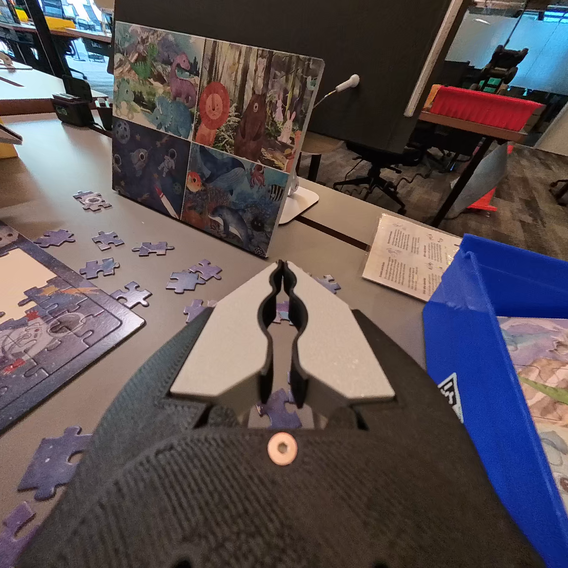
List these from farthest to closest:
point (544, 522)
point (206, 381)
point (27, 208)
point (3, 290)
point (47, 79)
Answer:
point (47, 79), point (27, 208), point (3, 290), point (544, 522), point (206, 381)

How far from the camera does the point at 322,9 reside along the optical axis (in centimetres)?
25.0

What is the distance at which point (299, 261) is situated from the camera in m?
0.338

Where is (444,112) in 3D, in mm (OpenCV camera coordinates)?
(801, -854, 1187)

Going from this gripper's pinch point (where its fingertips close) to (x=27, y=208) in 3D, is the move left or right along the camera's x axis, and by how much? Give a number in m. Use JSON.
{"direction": "left", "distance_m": 0.368}

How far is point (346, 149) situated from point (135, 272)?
3.762m

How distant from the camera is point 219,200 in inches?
13.02

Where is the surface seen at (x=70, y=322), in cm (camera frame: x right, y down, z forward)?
(-20.2, 3.7, 22.5)

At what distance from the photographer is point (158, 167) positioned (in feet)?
1.162

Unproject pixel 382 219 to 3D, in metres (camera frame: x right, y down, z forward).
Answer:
(0.189, -0.123, 0.456)

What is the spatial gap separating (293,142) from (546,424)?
33.6cm

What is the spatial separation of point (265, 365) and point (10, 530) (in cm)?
19.5

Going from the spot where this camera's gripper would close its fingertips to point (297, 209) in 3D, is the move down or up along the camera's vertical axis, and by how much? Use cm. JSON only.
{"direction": "up", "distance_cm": 12.4}

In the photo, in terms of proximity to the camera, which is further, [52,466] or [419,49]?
[419,49]

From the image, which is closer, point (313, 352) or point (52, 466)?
point (313, 352)

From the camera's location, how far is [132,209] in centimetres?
37.6

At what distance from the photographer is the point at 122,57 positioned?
328 mm

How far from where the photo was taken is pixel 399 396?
0.064 metres

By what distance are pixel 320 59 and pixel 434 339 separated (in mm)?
305

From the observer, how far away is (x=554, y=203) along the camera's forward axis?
110.11 inches

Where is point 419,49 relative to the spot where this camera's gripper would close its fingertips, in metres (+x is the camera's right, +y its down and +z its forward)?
(0.132, -0.215, 0.081)

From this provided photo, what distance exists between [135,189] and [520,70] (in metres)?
6.957

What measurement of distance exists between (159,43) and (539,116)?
282.93 inches

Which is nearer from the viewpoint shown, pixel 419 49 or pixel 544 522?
pixel 544 522

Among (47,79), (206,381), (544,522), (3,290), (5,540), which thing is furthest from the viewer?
(47,79)

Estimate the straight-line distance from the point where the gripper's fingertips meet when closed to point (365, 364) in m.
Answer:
0.092

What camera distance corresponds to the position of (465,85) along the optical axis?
180.0 cm
